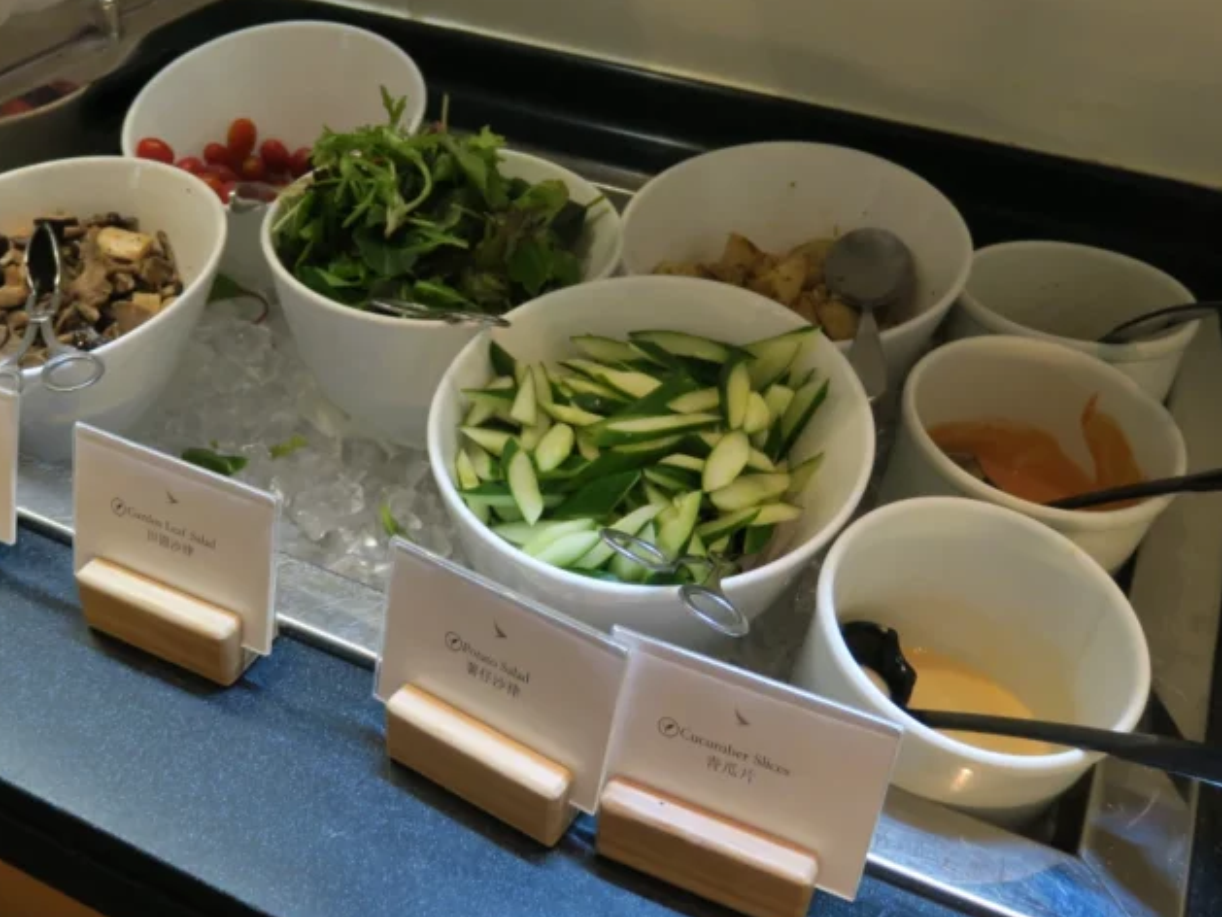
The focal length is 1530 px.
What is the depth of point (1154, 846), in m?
0.679
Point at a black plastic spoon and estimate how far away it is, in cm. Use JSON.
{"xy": [1215, 770], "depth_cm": 61.9}
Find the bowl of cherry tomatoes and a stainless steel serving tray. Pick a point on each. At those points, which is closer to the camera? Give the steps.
Bowl of cherry tomatoes: at (267, 115), depth ≈ 113.5 cm
Stainless steel serving tray: at (933, 846), depth ≈ 67.7 cm
Compare the depths: 67.7 < 113.5
Closer to the camera: stainless steel serving tray
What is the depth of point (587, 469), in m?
0.800
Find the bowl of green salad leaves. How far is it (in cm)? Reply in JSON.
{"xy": [422, 257], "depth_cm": 86.9}
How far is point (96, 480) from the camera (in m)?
0.754
